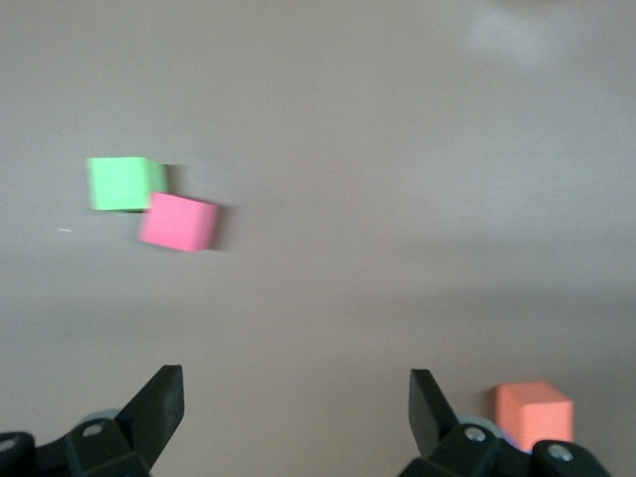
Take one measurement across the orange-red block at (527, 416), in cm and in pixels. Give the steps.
Actual size ~ 9.5 cm
Endpoints: (494, 416), (572, 416)
Size in pixels = 572 - 494 = 78 px
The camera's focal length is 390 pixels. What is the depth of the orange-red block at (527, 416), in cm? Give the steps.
Distance from the camera = focal length * actual size / size in pixels = 390 * 9.5 / 78 = 47.5 cm
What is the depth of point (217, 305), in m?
0.511
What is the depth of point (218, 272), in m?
0.508
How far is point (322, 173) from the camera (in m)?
0.504
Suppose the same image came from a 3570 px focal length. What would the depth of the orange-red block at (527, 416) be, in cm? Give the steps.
Distance from the camera = focal length * actual size / size in pixels = 3570 * 9.5 / 78 = 434.8 cm
